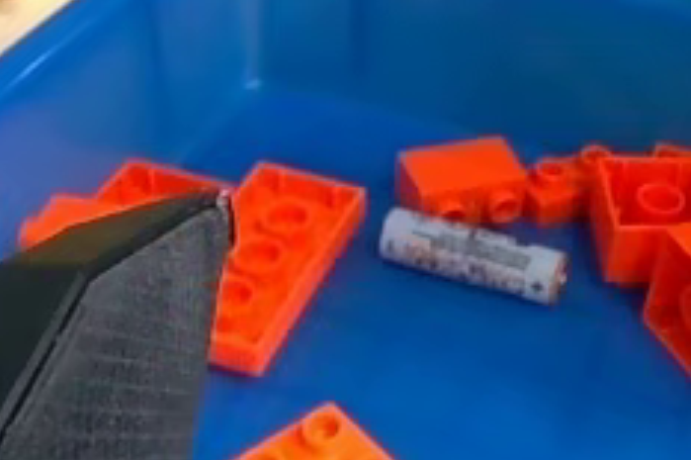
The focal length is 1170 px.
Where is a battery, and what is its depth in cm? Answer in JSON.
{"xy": [437, 244], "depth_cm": 29.2}
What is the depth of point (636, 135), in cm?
33.7
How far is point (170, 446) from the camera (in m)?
0.09
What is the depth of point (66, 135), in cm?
27.4
